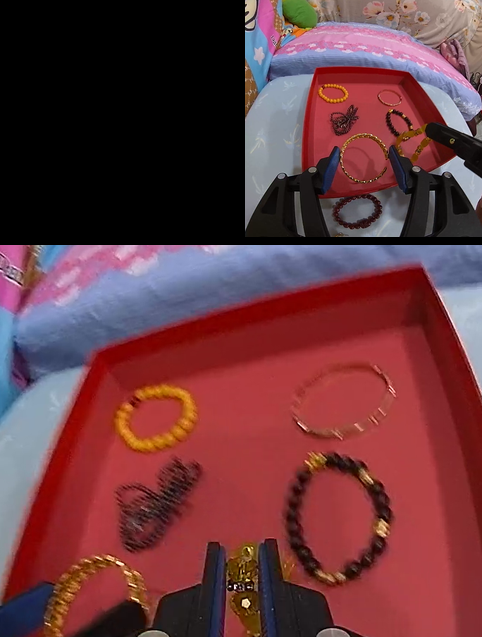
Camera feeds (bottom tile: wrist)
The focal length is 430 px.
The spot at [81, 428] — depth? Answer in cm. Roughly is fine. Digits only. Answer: 28
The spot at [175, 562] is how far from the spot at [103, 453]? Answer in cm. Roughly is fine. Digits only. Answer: 11
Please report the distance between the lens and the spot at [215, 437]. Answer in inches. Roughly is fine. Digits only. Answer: 11
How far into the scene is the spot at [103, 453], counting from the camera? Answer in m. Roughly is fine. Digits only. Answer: 0.30
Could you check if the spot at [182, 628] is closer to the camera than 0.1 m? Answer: Yes
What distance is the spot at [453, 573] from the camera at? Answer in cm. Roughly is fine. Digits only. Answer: 17
